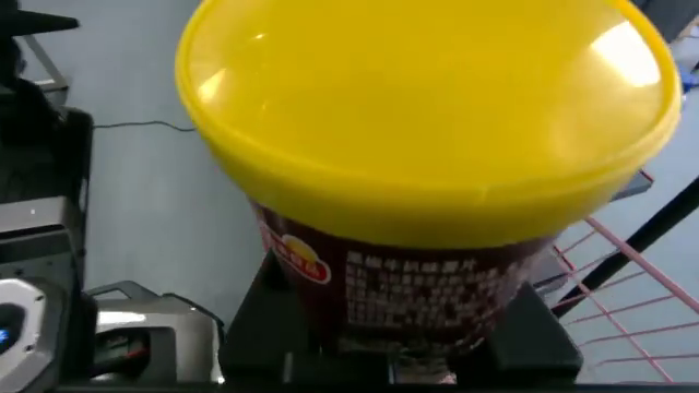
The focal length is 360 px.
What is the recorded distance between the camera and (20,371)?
15.07 inches

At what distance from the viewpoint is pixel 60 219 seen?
1.519 feet

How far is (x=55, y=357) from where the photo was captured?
397mm

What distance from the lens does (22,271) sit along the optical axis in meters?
0.450

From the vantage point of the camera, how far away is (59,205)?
0.474 m

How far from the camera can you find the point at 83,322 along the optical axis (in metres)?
0.485

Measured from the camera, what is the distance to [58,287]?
0.437 meters

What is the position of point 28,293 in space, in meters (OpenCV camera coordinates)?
(-0.376, 0.114, 0.422)

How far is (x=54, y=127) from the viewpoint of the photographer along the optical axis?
0.541m

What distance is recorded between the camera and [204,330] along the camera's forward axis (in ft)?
2.611
